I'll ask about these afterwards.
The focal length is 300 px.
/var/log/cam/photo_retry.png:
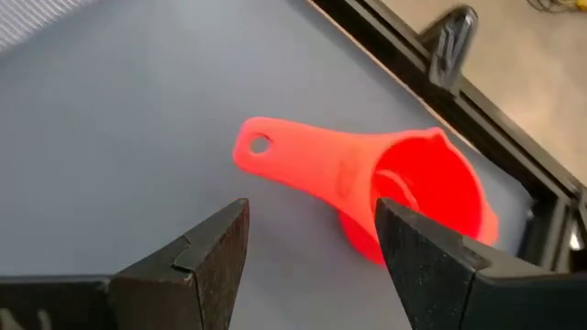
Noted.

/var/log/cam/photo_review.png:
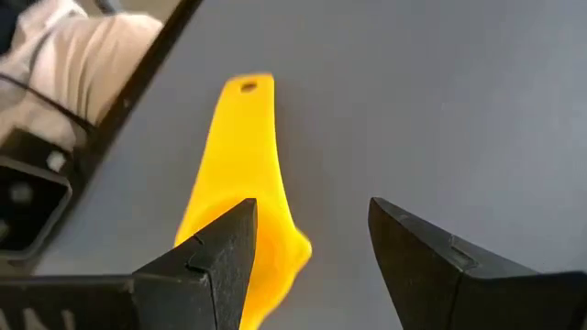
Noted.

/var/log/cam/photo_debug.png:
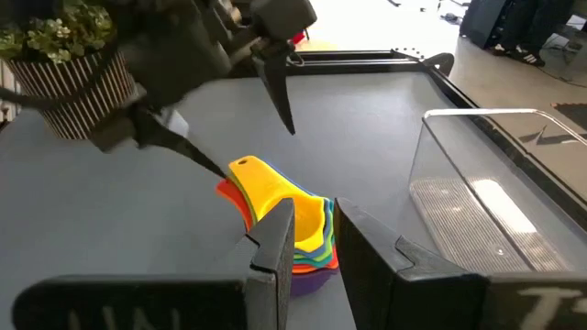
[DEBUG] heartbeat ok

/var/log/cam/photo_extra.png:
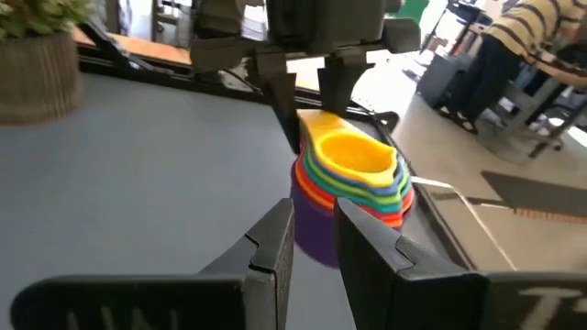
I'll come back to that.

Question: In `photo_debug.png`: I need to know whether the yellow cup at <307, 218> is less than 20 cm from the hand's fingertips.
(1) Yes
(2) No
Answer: (1) Yes

